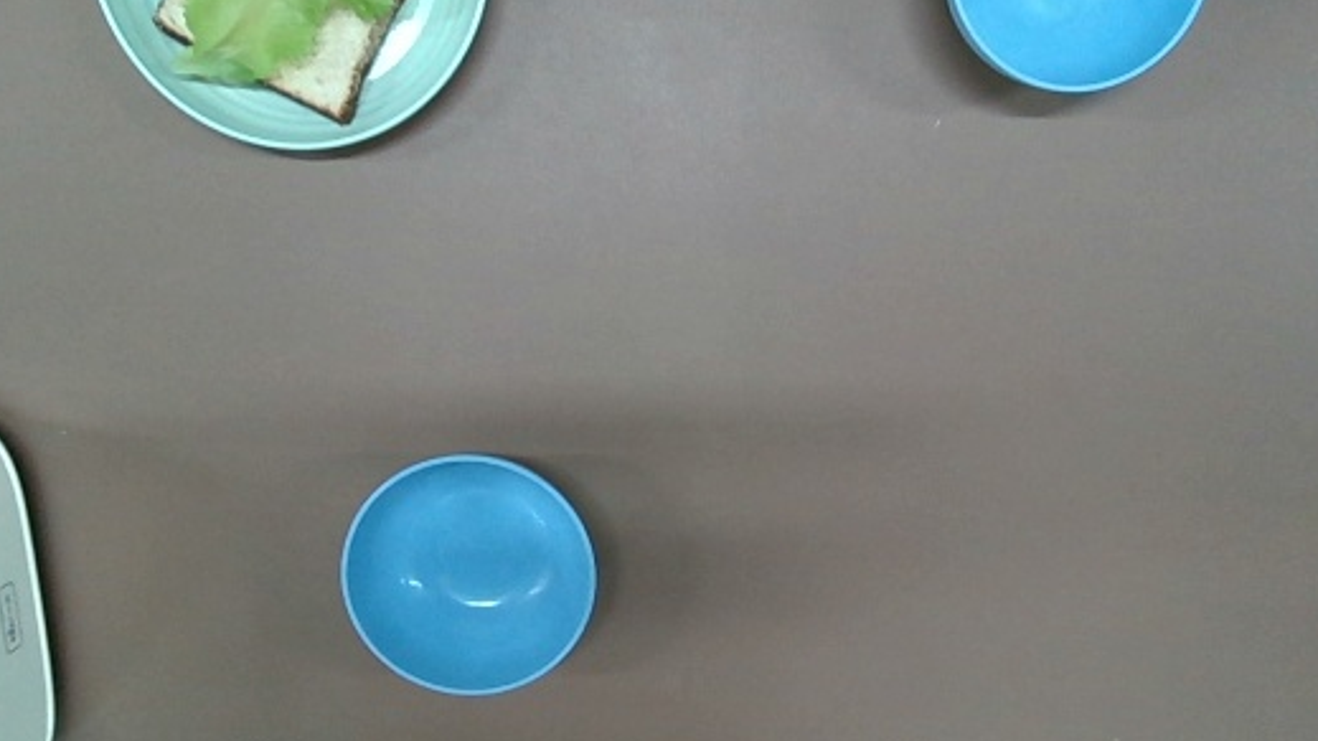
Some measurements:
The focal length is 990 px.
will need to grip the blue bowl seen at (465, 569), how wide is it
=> 13.5 centimetres
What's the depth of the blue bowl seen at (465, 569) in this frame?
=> 56.8 centimetres
